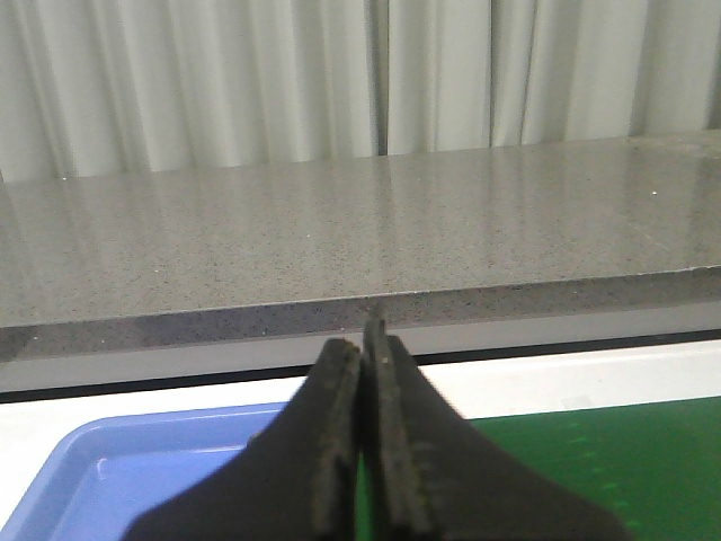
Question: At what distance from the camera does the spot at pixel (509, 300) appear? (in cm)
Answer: About 59.5cm.

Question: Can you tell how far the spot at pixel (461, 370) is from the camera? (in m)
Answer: About 0.617m.

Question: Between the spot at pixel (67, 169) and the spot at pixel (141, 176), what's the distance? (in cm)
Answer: About 16.8cm.

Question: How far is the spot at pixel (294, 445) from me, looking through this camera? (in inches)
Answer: About 3.0in.

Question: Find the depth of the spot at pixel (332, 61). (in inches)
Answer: About 43.9in.

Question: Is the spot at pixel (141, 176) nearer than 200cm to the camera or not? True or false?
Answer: True.

